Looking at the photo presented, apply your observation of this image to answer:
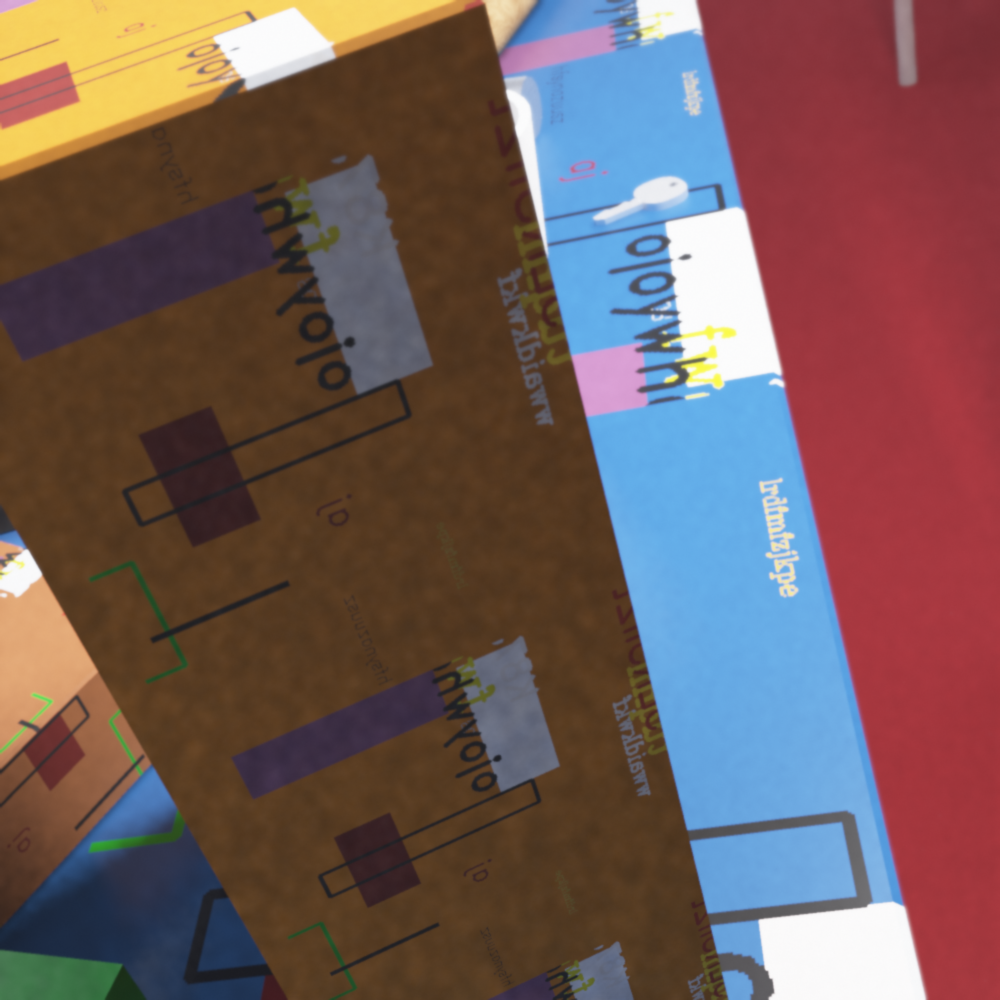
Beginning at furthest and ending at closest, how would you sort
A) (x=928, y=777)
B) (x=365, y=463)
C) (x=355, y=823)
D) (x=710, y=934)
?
(x=928, y=777) → (x=710, y=934) → (x=355, y=823) → (x=365, y=463)

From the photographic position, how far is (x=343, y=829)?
161mm

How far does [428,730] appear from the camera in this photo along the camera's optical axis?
6.19 inches

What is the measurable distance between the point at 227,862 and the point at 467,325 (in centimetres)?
6.9

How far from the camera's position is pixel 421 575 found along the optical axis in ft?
0.477

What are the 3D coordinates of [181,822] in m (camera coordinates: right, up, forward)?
(-0.079, -0.080, 0.345)

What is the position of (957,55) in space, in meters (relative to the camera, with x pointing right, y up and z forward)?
(0.789, 0.767, 2.393)

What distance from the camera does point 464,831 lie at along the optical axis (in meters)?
0.168

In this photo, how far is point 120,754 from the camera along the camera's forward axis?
35.2 cm

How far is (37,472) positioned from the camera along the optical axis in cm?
12.5

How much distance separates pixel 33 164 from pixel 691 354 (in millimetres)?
359

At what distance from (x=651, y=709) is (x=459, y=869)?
0.102 ft

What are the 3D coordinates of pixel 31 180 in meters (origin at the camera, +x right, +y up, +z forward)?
(-0.038, 0.026, 0.112)

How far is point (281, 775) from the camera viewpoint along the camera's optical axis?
153mm

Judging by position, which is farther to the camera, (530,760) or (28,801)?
(28,801)

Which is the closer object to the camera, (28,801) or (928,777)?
(28,801)

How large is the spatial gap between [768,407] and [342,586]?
298 mm

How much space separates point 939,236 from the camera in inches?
76.48

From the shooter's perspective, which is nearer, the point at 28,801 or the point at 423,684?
the point at 423,684

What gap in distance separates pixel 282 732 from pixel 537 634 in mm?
30

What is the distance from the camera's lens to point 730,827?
0.304 metres

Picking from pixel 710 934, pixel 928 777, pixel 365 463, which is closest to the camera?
pixel 365 463

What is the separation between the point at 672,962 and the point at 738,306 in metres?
0.310
